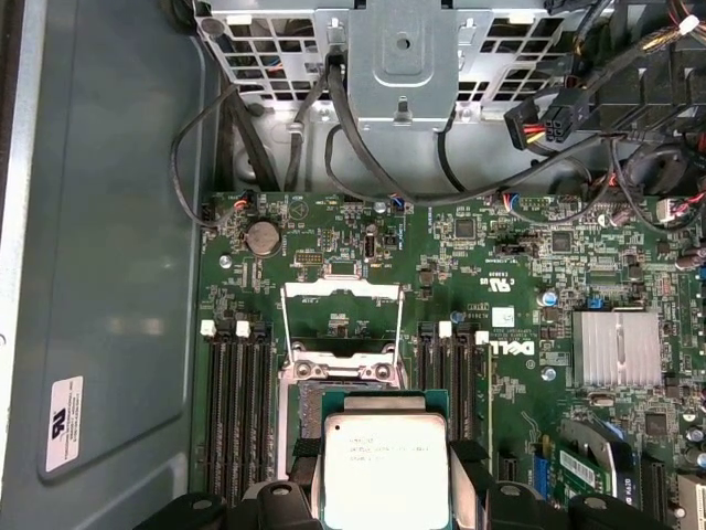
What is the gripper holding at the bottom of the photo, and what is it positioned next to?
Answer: The gripper is holding a square processor just next to the open socket on the green circuit board.
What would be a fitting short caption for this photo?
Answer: Robot gripper handling a server processor
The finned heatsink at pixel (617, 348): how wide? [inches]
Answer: 2 inches
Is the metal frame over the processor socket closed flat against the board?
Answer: No, the metal frame is swung open.
